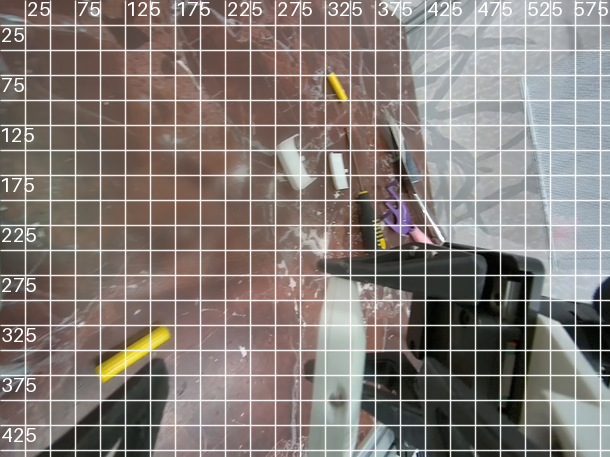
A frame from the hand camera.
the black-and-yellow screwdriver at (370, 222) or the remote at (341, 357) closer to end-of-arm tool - the remote
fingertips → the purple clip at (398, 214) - 44.3 cm
